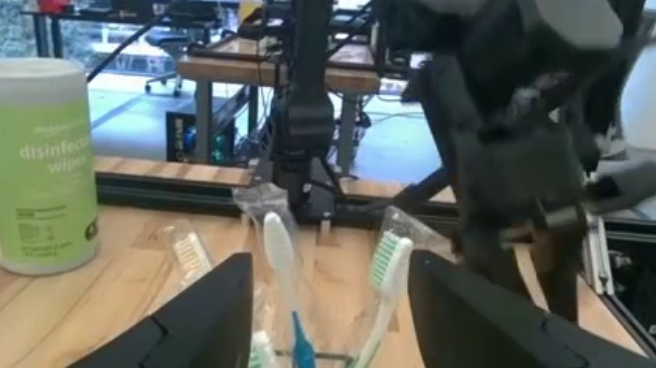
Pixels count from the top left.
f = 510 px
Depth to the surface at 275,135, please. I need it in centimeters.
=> about 63.5 centimeters
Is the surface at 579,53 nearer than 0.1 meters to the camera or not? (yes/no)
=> no
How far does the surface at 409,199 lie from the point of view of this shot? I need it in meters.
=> about 0.692 meters
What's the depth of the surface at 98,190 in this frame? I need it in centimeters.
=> about 69.4 centimeters
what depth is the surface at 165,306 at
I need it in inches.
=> about 3.0 inches
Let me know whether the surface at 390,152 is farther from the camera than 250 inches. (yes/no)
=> no
